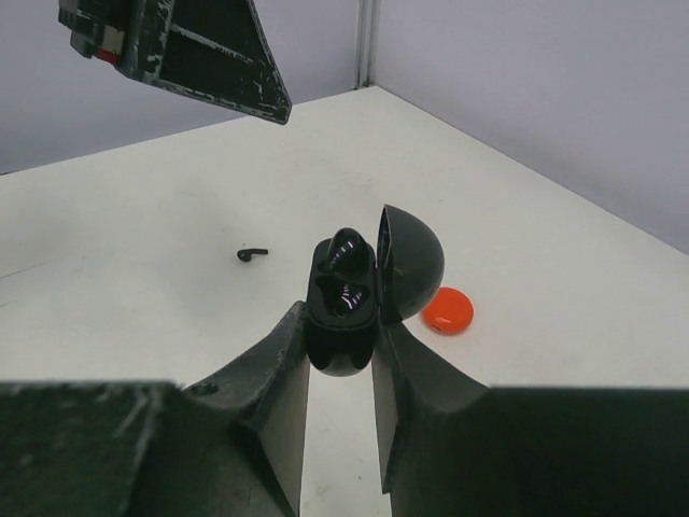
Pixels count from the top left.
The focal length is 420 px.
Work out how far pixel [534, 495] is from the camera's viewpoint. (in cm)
around 3.1cm
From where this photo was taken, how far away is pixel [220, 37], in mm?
around 188mm
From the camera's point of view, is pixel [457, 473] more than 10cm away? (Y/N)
N
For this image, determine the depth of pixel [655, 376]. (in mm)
around 366mm
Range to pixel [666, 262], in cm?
around 48.0cm
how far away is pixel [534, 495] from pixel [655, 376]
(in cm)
around 43.1cm
